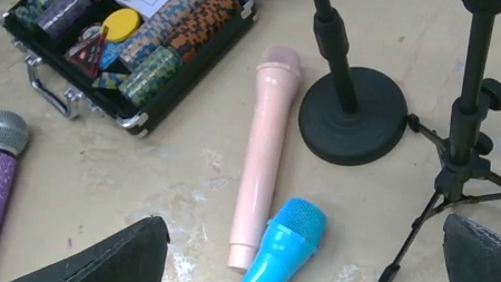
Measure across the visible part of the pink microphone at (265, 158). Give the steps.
Actual size ≈ 22.6 cm
Opposite edges: (248, 268), (283, 47)
Size in pixels = √((283 - 248)² + (268 - 47)²) = 224 px
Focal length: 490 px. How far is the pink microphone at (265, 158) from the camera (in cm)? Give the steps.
Depth = focal length · actual size / size in pixels = 490 · 22.6 / 224 = 49.4 cm
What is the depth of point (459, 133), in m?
0.306
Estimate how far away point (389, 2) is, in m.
0.553
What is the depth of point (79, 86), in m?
0.547
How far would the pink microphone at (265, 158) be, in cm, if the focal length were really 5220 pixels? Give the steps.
Depth = focal length · actual size / size in pixels = 5220 · 22.6 / 224 = 526.7 cm
